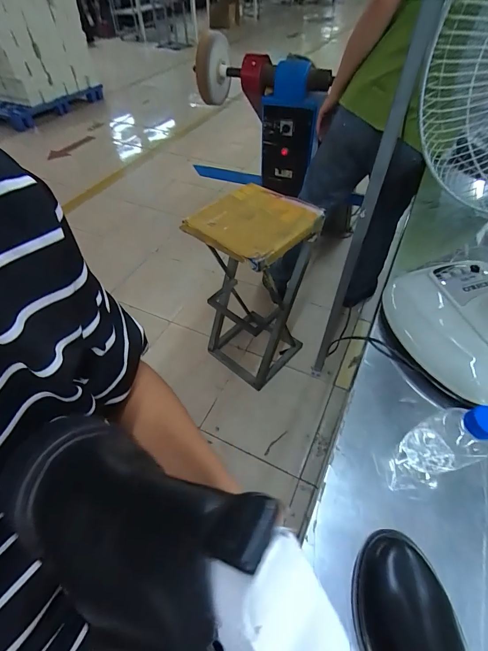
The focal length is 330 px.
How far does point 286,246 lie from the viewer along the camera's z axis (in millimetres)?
861

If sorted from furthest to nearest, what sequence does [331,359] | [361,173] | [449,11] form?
1. [331,359]
2. [361,173]
3. [449,11]

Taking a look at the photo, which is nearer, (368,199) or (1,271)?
(1,271)

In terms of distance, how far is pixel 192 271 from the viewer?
6.021 ft

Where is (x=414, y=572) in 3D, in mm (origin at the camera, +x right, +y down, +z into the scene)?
(153, 221, 295)

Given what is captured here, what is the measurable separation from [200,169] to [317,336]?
1079 mm

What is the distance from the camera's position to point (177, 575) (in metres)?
0.134

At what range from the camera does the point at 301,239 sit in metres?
0.918

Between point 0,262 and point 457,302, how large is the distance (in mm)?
549

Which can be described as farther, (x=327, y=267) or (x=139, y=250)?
(x=139, y=250)

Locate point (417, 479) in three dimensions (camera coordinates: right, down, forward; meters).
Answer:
(0.217, 0.192, 0.409)

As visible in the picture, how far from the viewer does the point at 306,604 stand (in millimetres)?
104

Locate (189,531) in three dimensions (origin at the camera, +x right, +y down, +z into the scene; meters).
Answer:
(-0.023, 0.086, 0.137)

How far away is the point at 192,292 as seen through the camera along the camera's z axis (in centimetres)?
183.9

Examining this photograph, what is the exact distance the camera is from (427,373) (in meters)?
0.470

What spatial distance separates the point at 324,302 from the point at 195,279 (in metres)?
0.719

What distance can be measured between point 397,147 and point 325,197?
299mm

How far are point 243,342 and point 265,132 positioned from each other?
0.893 metres

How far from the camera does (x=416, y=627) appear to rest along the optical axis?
0.846ft

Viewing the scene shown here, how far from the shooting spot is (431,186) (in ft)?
2.966

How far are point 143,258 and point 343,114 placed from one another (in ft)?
4.566

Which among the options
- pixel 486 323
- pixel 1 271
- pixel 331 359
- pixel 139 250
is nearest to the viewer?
pixel 1 271

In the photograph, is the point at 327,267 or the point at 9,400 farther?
the point at 327,267
